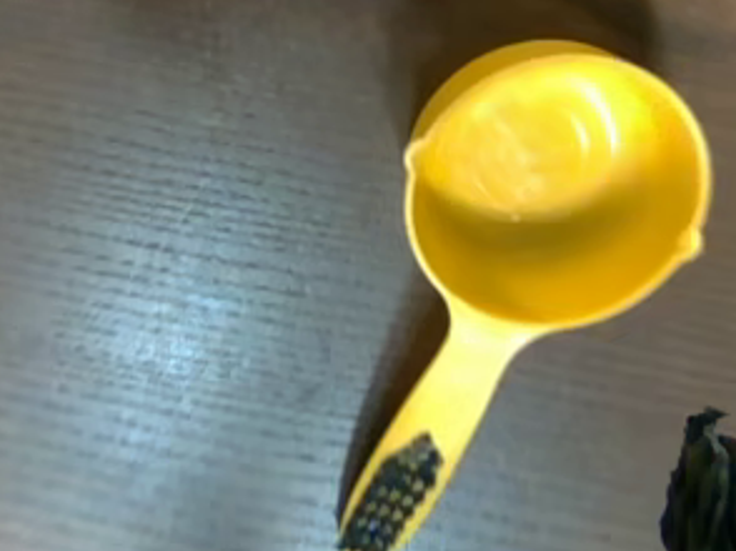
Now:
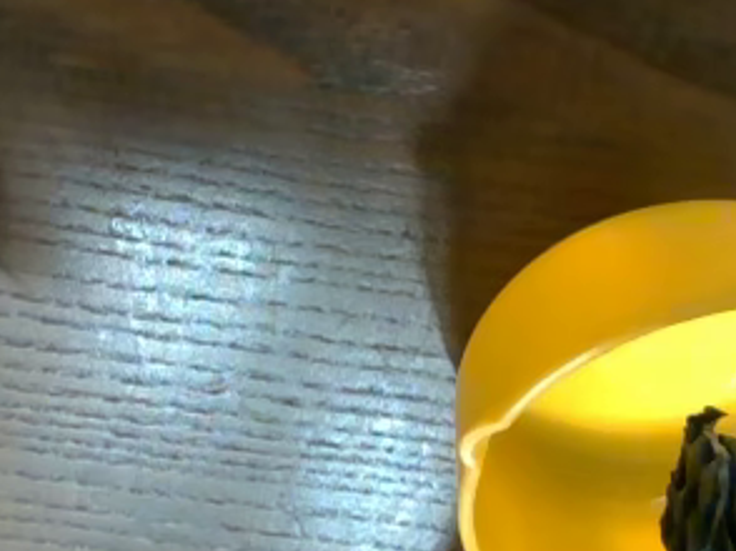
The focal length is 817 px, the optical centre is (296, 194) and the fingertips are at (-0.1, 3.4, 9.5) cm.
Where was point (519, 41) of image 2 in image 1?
out of view
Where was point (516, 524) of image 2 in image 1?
[440, 244]
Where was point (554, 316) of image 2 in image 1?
[456, 85]
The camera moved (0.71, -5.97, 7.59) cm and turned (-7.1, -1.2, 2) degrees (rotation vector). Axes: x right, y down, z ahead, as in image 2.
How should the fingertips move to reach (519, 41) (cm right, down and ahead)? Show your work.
Match in image 1: out of view, so can't triangulate
Depth by eye ≈ 10.9 cm
Right of the camera = (x − centre x) × depth / focal length = (519 − 296) × 10.9 / 817 = 3.0 cm
Down from the camera = (y − centre y) × depth / focal length = (41 − 194) × 10.9 / 817 = -2.0 cm
Offset = (right, down, depth) − fingertips = (3.0, -2.0, 10.9) − (-0.1, 3.4, 9.5) = (3.1, -5.4, 1.4) cm
Is that point where the fingertips would close? no
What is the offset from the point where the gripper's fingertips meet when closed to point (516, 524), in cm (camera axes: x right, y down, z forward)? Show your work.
Match in image 1: (440, 244)
Lens distortion: small
Corrected for the turn = (440, 244) rotated by (7.1, 1.2, -2) degrees = (458, 137)
Shift in y = 137 − 524 = -387 px
Pixels from centre = 137 − 194 = -57 px
Depth = (focal length × move down − pixels from centre × move ahead) / shift = (817 × (-5.97) − (-57) × 7.59) / (-387) = (-4877.49 − (-432.63)) / (-387) = -4444.86 / (-387) = 11.5 cm
Right of the camera = (x − centre x) × depth / focal length = (516 − 296) × 11.5 / 817 = 3.1 cm
Down from the camera = (y − centre y) × depth / focal length = (524 − 194) × 11.5 / 817 = 4.6 cm
Offset = (right, down, depth) − fingertips = (3.1, 4.6, 11.5) − (-0.1, 3.4, 9.5) = (3.2, 1.2, 2.0) cm
Is that point where the fingertips would close? no
